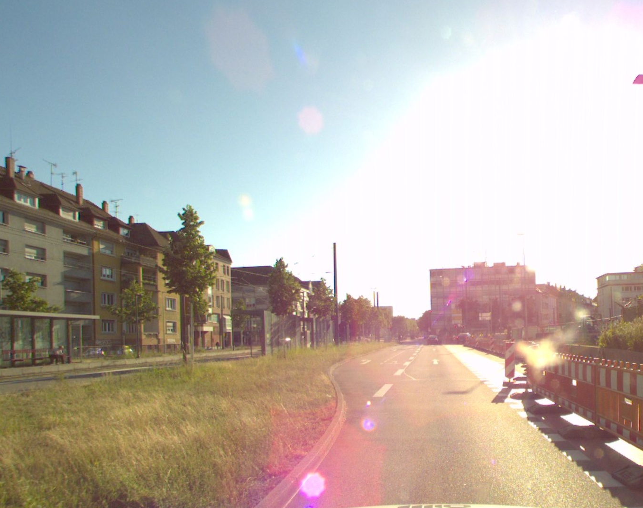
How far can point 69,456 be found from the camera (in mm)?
5891

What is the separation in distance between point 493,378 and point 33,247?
5376 centimetres

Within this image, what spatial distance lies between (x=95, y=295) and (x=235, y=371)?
5079cm

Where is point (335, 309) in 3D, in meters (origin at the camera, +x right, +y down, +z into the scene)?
(1.58, 4.90, 42.03)

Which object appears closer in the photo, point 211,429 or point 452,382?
point 211,429

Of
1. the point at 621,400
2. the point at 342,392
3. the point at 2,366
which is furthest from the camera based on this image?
the point at 2,366

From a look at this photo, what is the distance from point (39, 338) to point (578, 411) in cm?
2966

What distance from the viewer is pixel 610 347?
17.9 m

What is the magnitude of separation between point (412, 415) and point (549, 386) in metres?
2.94

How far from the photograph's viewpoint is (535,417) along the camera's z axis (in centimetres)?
738

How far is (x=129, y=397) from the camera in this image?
1147 cm

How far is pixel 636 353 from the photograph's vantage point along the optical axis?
1431 cm

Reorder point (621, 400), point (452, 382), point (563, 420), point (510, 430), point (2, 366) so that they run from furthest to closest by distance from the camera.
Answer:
point (2, 366), point (452, 382), point (563, 420), point (510, 430), point (621, 400)

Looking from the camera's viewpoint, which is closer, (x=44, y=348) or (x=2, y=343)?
(x=2, y=343)

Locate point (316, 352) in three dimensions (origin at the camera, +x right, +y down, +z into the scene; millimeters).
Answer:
(-170, 6268, 30086)

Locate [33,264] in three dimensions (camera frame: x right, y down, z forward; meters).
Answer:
(-28.24, 1.75, 55.61)

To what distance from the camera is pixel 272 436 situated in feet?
21.3

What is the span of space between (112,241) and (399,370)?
185 ft

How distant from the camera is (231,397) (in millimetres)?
11042

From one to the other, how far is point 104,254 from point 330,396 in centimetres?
6121

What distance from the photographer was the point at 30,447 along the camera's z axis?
683 centimetres

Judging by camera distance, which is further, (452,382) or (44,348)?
(44,348)

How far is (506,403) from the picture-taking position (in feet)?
29.8
